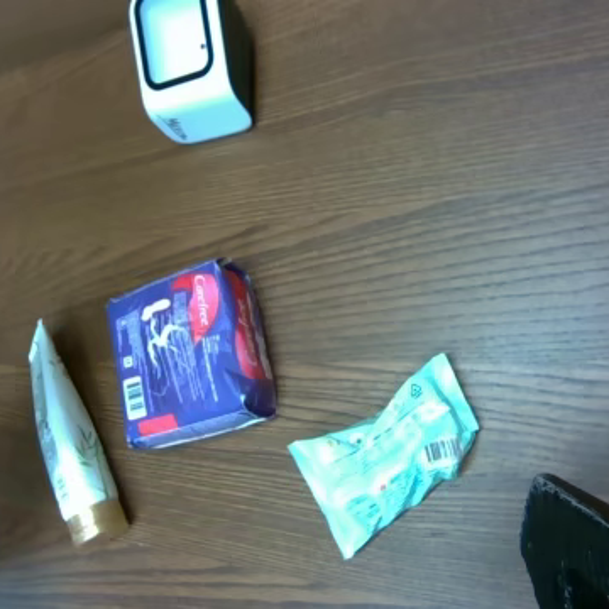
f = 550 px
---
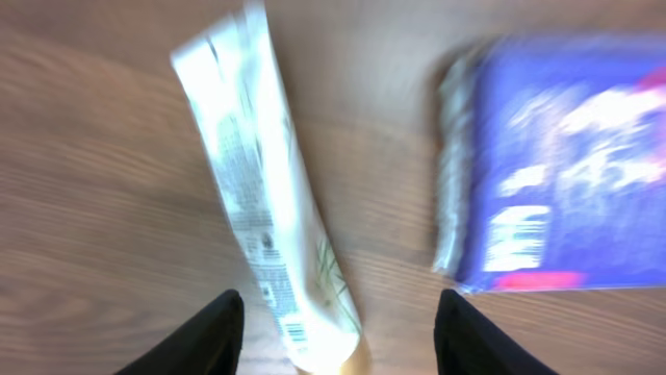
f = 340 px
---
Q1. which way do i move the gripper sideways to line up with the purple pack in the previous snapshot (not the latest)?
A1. left

